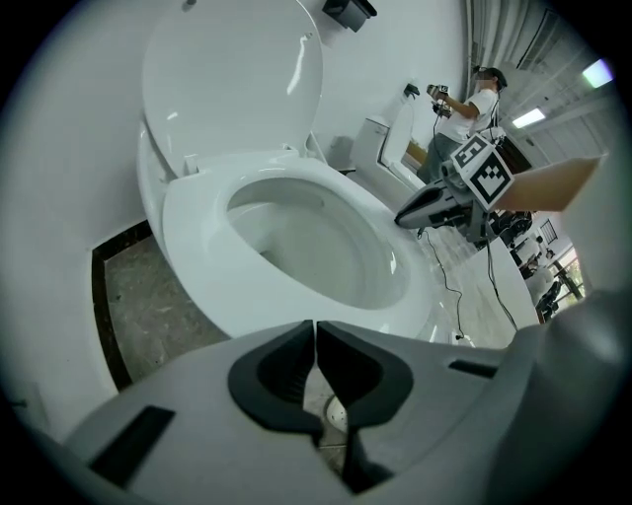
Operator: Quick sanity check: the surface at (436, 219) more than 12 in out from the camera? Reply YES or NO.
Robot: NO
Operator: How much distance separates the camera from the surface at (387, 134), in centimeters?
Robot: It's about 72.4 cm away.
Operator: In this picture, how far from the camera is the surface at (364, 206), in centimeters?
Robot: 26.2 cm or so.
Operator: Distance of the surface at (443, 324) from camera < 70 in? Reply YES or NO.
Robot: YES
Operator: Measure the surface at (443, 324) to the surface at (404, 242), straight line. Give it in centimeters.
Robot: Close to 115.2 cm.
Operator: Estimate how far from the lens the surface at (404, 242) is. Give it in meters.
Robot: I'd say 0.215 m.
